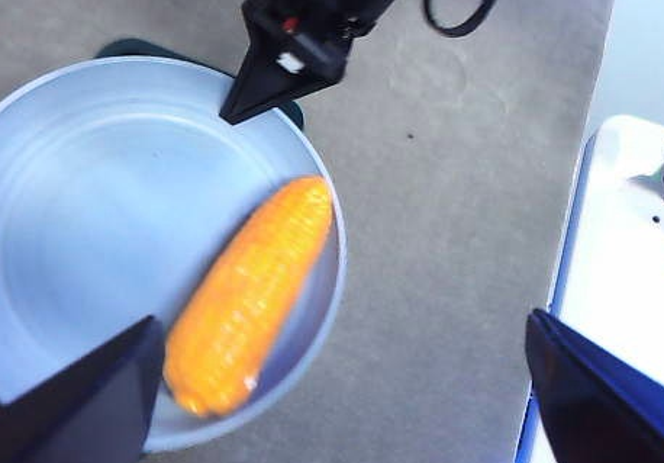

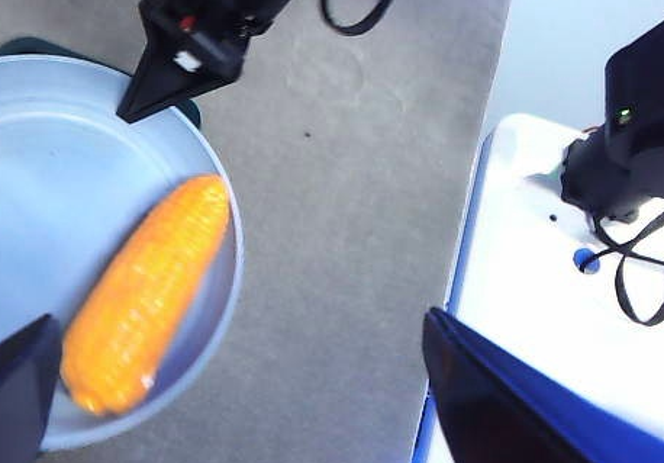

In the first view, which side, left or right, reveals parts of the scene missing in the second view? left
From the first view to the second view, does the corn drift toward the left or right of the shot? left
